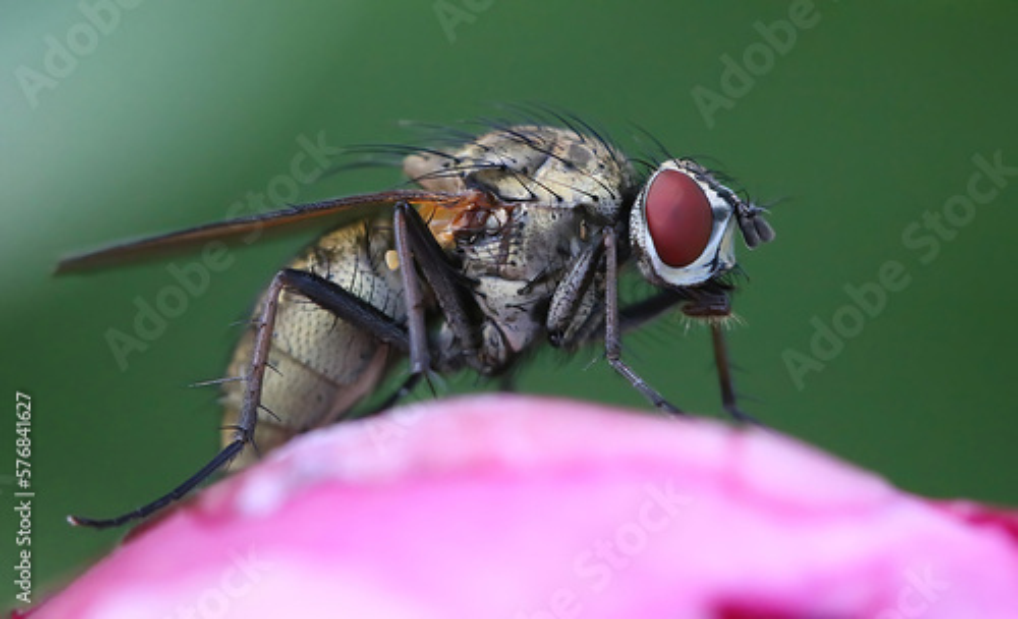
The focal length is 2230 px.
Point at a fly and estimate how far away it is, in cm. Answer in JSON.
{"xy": [469, 275], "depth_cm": 3.0}
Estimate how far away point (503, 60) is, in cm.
3.5
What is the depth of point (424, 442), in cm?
1.8
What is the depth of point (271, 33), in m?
0.032
